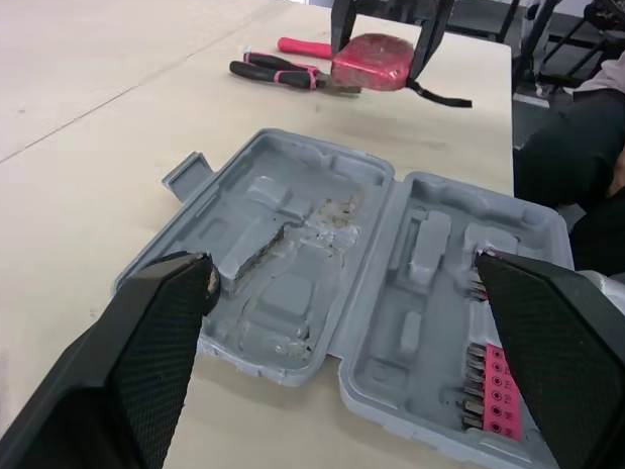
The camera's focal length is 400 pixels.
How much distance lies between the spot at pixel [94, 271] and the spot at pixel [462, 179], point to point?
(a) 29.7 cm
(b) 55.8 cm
a
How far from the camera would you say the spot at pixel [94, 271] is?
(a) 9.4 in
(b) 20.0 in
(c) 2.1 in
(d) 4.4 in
a
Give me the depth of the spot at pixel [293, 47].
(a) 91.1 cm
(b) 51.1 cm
b
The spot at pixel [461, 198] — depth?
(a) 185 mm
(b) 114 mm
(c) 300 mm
c
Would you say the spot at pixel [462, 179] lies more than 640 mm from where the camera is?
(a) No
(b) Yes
a
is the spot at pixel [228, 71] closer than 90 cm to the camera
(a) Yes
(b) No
a
